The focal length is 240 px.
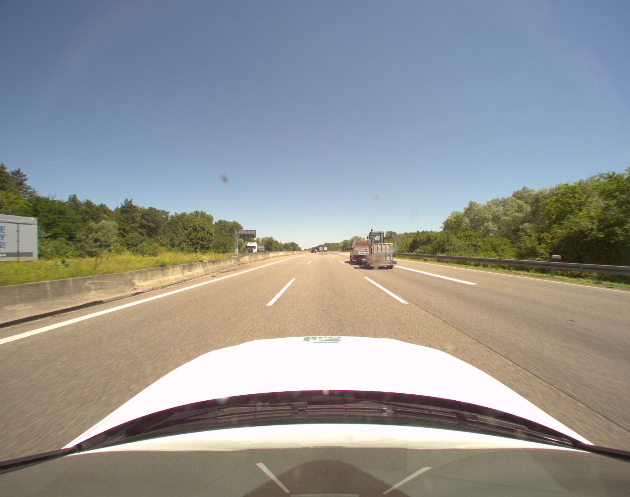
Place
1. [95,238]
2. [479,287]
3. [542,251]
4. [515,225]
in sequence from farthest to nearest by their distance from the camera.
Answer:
[515,225] > [95,238] > [542,251] > [479,287]

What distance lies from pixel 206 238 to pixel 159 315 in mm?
62167

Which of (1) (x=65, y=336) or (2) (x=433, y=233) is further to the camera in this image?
(2) (x=433, y=233)

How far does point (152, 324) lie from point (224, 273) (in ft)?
35.9

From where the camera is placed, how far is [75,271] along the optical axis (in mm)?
6933

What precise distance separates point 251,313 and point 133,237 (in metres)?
84.7

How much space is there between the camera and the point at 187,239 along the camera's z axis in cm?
5995

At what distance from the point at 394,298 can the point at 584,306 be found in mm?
4452

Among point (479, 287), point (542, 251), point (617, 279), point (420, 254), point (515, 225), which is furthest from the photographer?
point (515, 225)

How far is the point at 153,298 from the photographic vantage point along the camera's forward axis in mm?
7261

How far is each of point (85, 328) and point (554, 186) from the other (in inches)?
1967

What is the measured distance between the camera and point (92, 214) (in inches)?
2200

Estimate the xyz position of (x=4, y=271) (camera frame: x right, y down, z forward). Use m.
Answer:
(-7.42, 0.57, 5.56)

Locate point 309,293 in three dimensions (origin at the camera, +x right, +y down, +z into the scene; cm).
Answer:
(-34, 155, 804)

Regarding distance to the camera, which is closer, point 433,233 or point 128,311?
point 128,311

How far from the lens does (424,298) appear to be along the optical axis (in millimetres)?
6899

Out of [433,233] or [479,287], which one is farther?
[433,233]

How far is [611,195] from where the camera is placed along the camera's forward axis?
39.8 ft

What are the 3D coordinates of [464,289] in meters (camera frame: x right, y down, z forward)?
(5.09, 1.49, 8.29)

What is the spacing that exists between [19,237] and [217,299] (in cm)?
1865

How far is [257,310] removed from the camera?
5.77m

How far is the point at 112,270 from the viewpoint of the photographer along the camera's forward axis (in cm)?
800

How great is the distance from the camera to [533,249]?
14.5 metres
